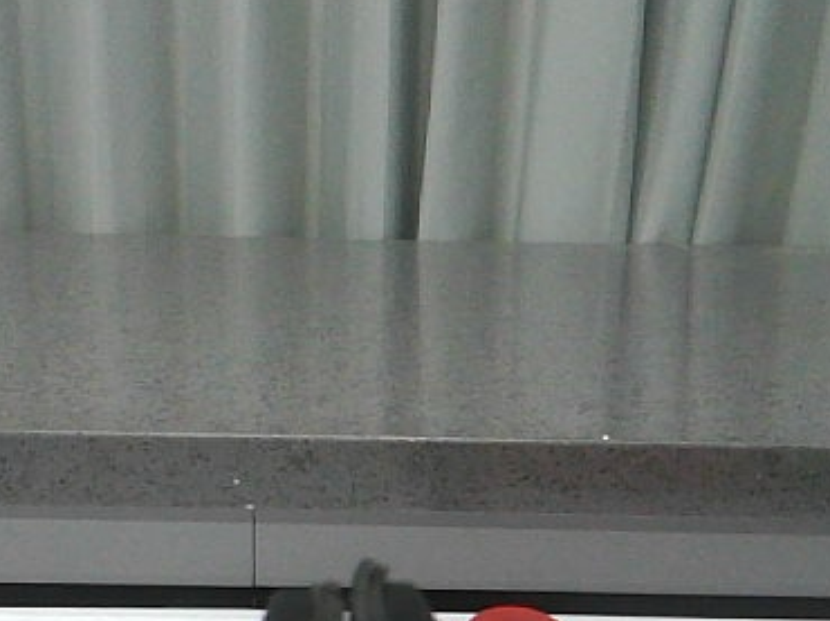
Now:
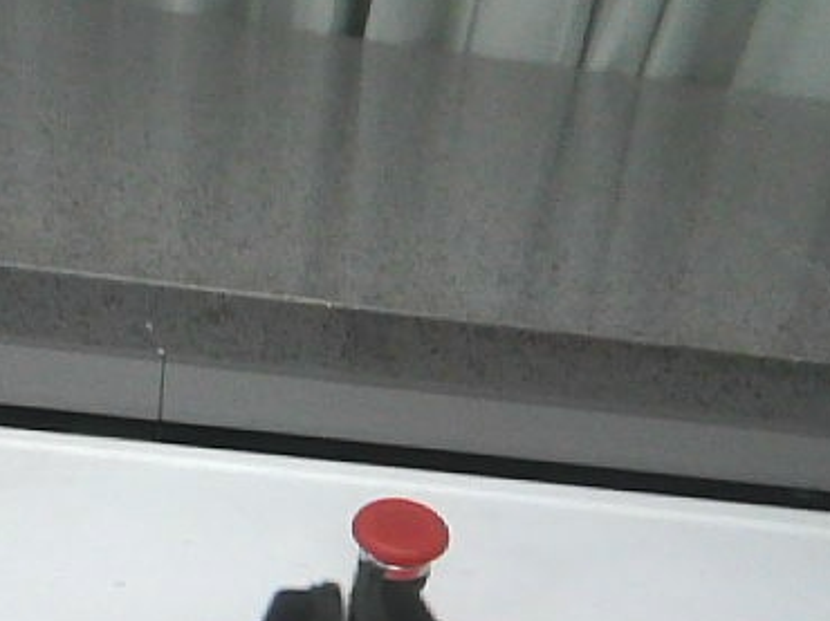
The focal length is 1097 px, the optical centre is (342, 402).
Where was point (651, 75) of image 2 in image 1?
[700, 242]
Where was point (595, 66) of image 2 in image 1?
[644, 239]
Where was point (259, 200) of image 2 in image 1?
[333, 365]
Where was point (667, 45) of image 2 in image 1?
[711, 211]
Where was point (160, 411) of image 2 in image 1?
[256, 576]
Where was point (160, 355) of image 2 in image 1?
[250, 512]
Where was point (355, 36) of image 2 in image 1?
[408, 239]
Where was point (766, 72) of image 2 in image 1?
[814, 225]
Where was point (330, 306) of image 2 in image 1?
[416, 441]
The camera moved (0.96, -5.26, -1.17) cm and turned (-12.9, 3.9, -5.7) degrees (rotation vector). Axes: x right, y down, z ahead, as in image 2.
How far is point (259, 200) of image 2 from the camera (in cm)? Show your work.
Same point in image 1: (333, 365)
Lens distortion: small
Corrected for the turn = (333, 365) rotated by (12.9, -3.9, 5.7) degrees = (273, 107)
Shift in y = 107 - 200 = -93 px
Pixels from centre = 107 - 402 = -295 px
Depth = (focal length * move down - pixels from centre * move ahead) / shift = (1097 * (-5.26) - (-295) * (-1.17)) / (-93) = (-5770.22 - 345.15) / (-93) = -6115.37 / (-93) = 65.8 cm
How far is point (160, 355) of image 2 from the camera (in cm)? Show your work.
Same point in image 1: (250, 512)
Lens distortion: small
Corrected for the turn = (250, 512) rotated by (12.9, -3.9, 5.7) degrees = (175, 250)
Shift in y = 250 - 355 = -105 px
Pixels from centre = 250 - 402 = -152 px
Depth = (focal length * move down - pixels from centre * move ahead) / shift = (1097 * (-5.26) - (-152) * (-1.17)) / (-105) = (-5770.22 - 177.84) / (-105) = -5948.06 / (-105) = 56.6 cm
